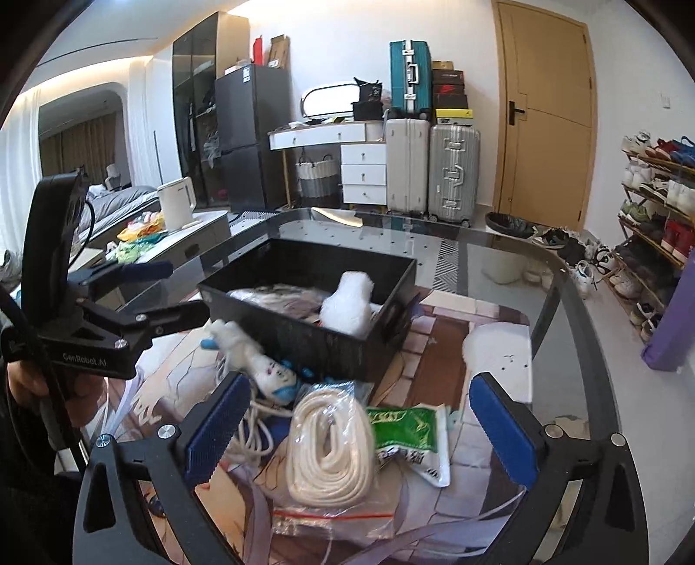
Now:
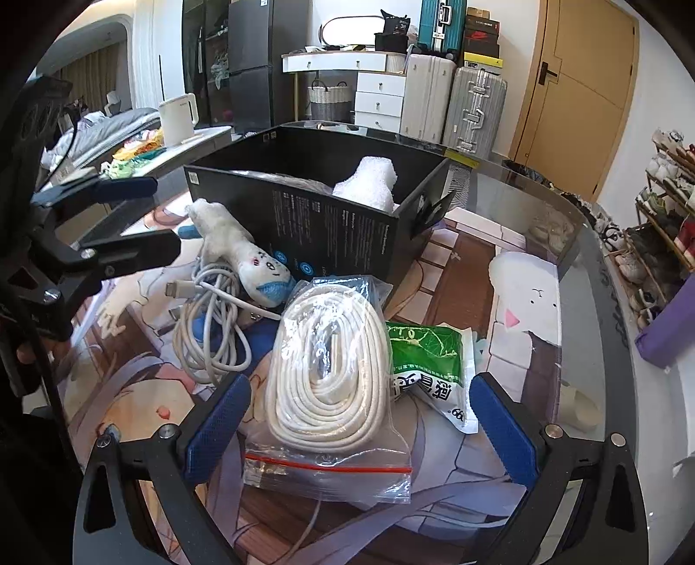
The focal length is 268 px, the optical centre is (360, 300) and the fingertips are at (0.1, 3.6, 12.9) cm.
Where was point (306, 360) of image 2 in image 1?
[313, 444]
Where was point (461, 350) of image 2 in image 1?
[435, 423]
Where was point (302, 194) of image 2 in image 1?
[298, 322]
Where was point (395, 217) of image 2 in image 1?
[364, 340]
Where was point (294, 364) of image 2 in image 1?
[304, 447]
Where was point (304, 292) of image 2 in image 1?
[308, 394]
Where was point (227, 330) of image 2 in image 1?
[252, 424]
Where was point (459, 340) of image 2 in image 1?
[433, 416]
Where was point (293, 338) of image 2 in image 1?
[302, 429]
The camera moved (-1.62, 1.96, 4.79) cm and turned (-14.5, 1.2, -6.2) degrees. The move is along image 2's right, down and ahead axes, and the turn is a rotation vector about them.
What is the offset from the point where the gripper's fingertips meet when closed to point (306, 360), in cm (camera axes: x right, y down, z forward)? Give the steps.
Match in image 1: (313, 444)
Lens distortion: too large to triangulate
Depth ~ 11.8 cm
Right of the camera = (x - centre x) * depth / focal length = (306 - 360) * 11.8 / 268 = -2.4 cm
Down from the camera = (y - centre y) * depth / focal length = (360 - 300) * 11.8 / 268 = 2.6 cm
Offset = (right, down, depth) - fingertips = (-2.4, 2.6, 11.8) - (0.1, 3.6, 12.9) = (-2.5, -1.0, -1.1) cm
Between the fingers? maybe
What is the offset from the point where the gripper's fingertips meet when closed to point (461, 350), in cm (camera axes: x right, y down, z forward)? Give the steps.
Match in image 1: (435, 423)
Lens distortion: large, but it mostly cancels out here
With the camera's turn undone = (435, 423) rotated by (14.5, -1.2, 6.2) degrees = (414, 354)
Shift in x = 414 - 461 = -47 px
Pixels from centre = 414 - 360 = 54 px
Depth = (focal length * move right - pixels from centre * move ahead) / shift = (268 * (-1.62) - 54 * 4.79) / (-47) = (-434.16 - 258.66) / (-47) = -692.82 / (-47) = 14.7 cm
Right of the camera ~ 5.9 cm
Down from the camera ~ 2.9 cm
Offset = (right, down, depth) - fingertips = (5.9, 2.9, 14.7) - (0.1, 3.6, 12.9) = (5.8, -0.7, 1.8) cm
Between the fingers? no
